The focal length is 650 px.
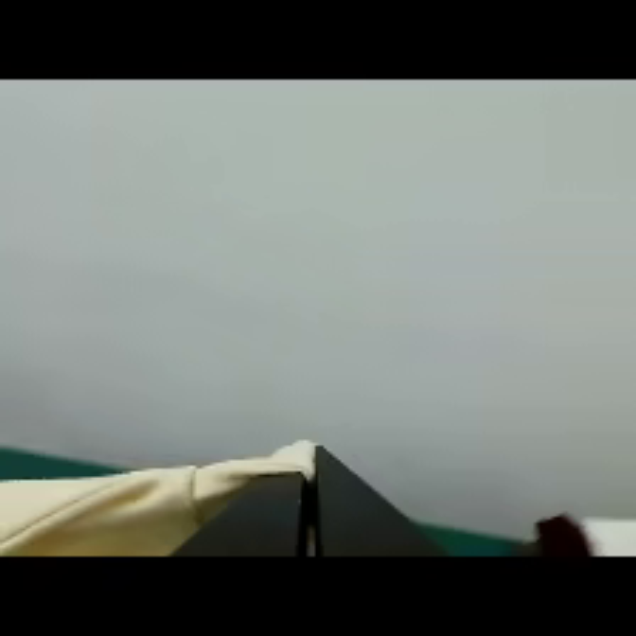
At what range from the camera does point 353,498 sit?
0.124 metres

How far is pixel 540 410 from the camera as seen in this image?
2.175 feet

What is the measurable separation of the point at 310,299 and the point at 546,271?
219 millimetres

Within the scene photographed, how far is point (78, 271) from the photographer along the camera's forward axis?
2.179 ft

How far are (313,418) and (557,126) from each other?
361mm

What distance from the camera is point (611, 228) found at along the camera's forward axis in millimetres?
571

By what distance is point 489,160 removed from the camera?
0.559 meters

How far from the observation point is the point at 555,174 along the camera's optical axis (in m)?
0.557

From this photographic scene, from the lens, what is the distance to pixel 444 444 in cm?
69.6

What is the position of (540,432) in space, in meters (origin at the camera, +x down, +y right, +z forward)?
(0.083, 0.274, 0.675)

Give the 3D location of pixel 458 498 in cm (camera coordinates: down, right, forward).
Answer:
(16.2, 20.3, 72.5)

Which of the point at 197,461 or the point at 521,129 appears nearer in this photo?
the point at 521,129

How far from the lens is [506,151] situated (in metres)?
0.554

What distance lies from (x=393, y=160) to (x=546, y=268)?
173mm

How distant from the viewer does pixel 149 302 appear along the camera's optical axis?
0.668 m

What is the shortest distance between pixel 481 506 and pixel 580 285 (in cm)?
27.2

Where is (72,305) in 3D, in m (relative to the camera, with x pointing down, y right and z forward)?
(-0.051, -0.214, 0.683)

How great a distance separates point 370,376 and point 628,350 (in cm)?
24.4

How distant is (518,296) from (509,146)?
0.139m
